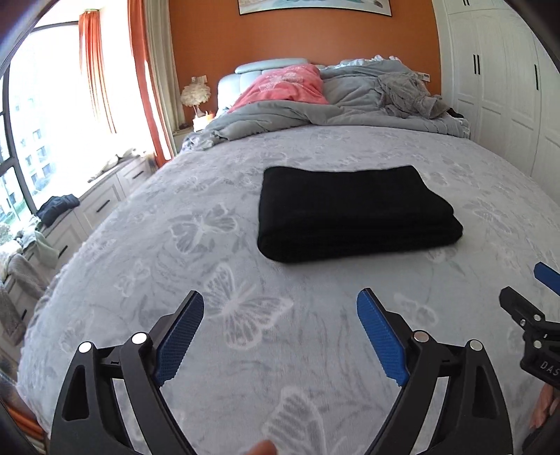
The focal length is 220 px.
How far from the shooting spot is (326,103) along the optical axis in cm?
104.8

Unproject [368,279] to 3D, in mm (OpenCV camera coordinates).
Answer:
(103, 52, 240)

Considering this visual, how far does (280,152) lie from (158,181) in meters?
0.40

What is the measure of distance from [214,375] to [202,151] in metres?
0.84

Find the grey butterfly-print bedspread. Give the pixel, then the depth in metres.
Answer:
[210, 266], 0.285 metres

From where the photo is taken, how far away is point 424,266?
242 millimetres

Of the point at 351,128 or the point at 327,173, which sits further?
the point at 351,128

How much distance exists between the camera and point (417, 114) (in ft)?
3.22

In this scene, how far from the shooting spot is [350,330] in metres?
0.19

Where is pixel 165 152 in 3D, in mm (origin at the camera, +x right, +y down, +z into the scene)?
(-982, -718, 1574)

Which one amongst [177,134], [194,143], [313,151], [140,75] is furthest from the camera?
[177,134]

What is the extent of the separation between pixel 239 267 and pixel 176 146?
190.4 cm

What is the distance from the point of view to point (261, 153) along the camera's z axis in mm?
670

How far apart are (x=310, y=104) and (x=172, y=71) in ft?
5.47

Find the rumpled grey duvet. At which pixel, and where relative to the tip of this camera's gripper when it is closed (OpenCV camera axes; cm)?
(350,105), offset (43.0, -83.9, 98.7)

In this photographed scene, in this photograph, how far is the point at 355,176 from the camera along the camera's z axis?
0.35 m

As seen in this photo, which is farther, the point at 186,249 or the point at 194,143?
the point at 194,143

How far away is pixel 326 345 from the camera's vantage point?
18.6 cm

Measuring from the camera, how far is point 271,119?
934 millimetres
